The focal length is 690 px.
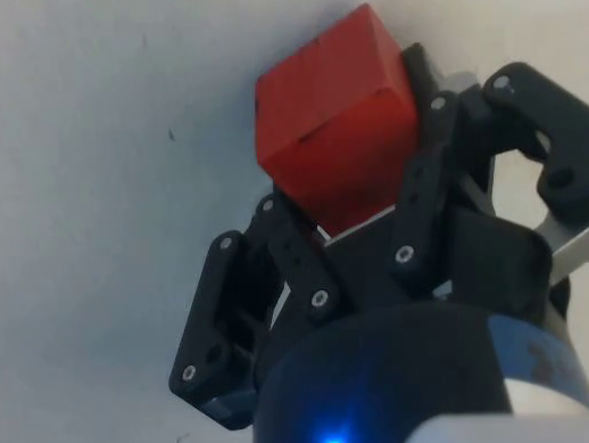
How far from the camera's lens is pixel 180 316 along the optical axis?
374 millimetres

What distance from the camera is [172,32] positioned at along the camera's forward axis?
10.19 inches

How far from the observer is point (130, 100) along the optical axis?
0.279m

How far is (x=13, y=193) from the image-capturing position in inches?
12.25

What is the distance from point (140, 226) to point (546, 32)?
7.63 inches

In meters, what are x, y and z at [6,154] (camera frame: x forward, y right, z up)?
(0.296, -0.124, 0.029)

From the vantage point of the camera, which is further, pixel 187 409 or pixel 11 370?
pixel 187 409

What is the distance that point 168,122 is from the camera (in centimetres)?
28.7

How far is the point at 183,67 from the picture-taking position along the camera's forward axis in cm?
26.9

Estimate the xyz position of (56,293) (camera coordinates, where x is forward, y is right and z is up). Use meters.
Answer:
(0.358, -0.124, -0.037)

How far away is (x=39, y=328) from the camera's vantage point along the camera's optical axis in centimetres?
37.7

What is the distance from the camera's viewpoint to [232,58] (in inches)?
10.52

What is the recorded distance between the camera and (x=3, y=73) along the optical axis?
0.882 ft

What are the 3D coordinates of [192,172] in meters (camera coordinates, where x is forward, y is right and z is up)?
(0.306, -0.045, 0.022)

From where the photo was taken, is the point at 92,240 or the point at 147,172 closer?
the point at 147,172

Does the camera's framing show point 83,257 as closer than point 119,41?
No

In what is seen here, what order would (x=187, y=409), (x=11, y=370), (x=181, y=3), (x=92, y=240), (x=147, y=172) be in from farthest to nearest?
(x=187, y=409)
(x=11, y=370)
(x=92, y=240)
(x=147, y=172)
(x=181, y=3)

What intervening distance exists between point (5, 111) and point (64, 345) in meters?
0.157

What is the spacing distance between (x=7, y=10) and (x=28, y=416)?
0.914 ft

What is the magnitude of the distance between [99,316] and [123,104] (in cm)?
13.9

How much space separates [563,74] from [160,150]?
167 mm

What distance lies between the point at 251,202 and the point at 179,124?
53mm

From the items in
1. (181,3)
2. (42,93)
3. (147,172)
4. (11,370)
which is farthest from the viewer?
(11,370)
